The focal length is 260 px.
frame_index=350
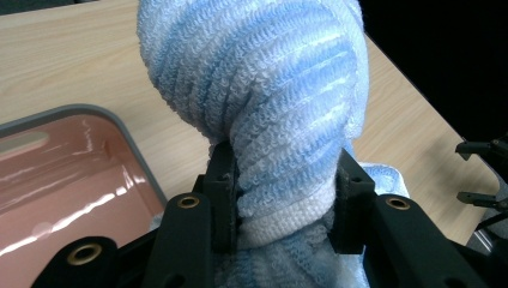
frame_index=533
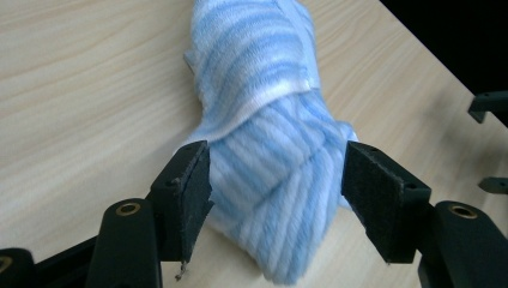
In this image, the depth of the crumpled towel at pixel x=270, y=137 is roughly 140 mm.
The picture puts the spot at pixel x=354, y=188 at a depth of 95 mm.
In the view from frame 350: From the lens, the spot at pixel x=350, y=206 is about 75 mm away.
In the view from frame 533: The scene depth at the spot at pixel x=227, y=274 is 162 mm.
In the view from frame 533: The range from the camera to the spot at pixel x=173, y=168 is 80 mm.
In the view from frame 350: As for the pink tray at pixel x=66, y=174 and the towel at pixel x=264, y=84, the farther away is the pink tray.
